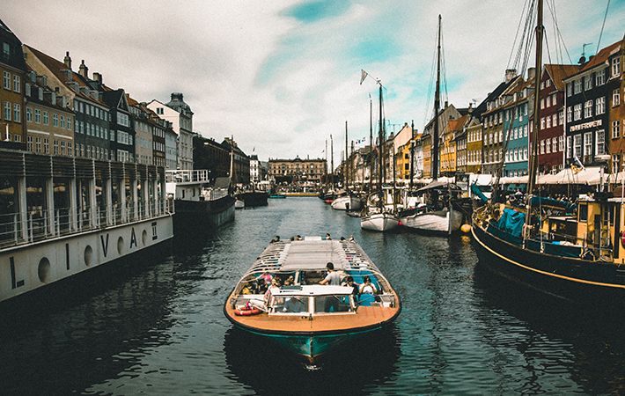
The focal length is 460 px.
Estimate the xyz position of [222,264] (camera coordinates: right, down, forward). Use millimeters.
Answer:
(-6870, 5060, 35375)

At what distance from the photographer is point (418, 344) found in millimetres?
17531

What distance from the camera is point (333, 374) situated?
47.1 ft

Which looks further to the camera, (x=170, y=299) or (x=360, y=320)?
(x=170, y=299)

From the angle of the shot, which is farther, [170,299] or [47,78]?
[47,78]

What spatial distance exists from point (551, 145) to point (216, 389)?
61.7m

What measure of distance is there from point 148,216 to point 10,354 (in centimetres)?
2329

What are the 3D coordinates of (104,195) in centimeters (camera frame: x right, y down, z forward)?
(-1463, -15, 3266)

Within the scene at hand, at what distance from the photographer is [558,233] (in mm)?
26203

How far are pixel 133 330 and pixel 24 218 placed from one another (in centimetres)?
756

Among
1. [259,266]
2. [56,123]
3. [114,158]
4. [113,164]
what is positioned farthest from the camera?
[114,158]

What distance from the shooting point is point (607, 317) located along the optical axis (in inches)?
760

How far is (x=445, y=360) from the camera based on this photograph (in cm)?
1603

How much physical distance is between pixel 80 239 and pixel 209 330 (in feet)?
36.5

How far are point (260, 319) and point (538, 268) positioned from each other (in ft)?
49.2

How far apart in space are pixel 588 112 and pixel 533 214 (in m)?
31.4

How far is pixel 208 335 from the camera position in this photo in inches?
731

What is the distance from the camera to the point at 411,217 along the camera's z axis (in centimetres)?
5434

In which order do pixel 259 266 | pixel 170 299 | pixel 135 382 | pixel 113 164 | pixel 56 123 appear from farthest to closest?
pixel 56 123 > pixel 113 164 > pixel 170 299 > pixel 259 266 > pixel 135 382

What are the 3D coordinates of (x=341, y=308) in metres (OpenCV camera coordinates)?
(0.98, 3.66, 15.38)

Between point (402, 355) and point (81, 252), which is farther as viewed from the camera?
point (81, 252)

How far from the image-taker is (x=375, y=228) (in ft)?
181

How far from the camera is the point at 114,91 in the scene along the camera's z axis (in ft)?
244
